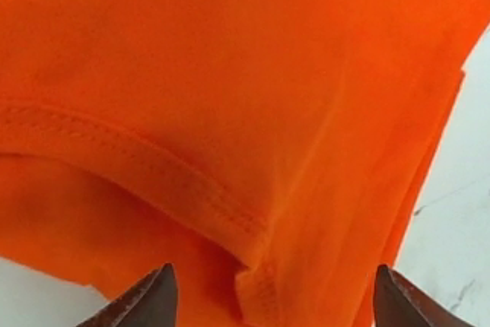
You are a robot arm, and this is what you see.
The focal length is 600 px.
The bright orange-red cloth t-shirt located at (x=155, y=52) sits 74 millimetres from the gripper's fingertips.
